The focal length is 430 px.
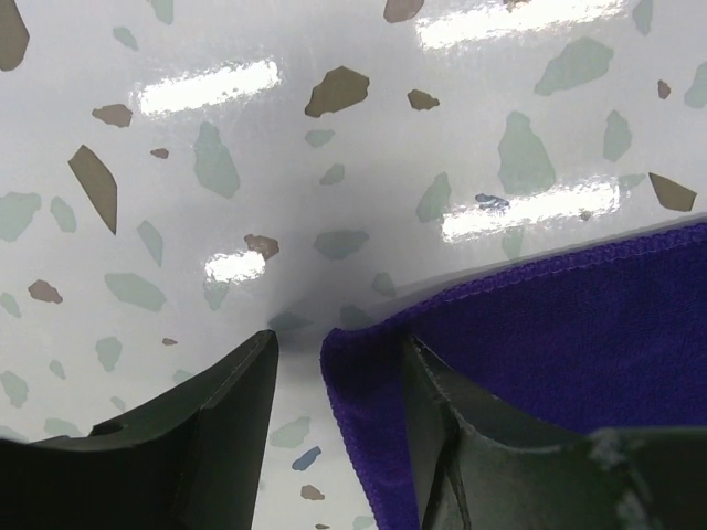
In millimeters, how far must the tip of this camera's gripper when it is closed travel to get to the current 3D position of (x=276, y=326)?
22

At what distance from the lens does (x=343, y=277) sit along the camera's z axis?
0.467 ft

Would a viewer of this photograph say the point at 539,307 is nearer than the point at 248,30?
No

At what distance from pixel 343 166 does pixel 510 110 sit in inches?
1.97

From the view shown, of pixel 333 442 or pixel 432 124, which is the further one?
pixel 333 442

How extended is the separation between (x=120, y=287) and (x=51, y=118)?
2.17 inches

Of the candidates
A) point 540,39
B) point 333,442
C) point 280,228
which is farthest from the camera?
point 333,442

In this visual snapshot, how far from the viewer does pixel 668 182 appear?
0.420 ft

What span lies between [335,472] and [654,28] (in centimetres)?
18.4

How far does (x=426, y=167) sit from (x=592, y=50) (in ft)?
0.17

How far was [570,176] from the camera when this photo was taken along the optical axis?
0.13 metres

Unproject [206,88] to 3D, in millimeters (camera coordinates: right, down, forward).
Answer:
(-43, -50, 120)

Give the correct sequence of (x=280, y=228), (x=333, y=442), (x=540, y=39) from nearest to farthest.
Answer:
(x=540, y=39)
(x=280, y=228)
(x=333, y=442)

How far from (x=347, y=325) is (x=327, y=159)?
57 millimetres

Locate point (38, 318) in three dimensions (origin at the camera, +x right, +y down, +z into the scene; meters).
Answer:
(-0.114, 0.018, 0.151)

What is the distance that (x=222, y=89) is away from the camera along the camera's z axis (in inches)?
4.71

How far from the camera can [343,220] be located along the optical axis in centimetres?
13.4

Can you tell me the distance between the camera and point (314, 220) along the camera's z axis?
0.13 meters

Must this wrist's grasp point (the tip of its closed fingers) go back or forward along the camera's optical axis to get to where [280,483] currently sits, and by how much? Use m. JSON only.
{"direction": "forward", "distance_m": 0.033}

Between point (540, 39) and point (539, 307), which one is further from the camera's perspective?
point (539, 307)

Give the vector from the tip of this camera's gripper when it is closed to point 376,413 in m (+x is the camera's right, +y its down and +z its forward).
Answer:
(0.014, 0.030, 0.013)

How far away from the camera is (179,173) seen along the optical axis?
129 millimetres

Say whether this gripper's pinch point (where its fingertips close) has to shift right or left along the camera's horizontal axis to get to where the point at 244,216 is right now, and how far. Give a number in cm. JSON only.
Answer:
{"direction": "left", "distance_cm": 2.8}

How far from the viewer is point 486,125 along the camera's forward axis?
0.401 feet

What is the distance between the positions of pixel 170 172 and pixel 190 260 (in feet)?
0.09

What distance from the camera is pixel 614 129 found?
4.81 inches

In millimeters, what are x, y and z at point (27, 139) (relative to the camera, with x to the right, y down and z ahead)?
(-99, -38, 126)
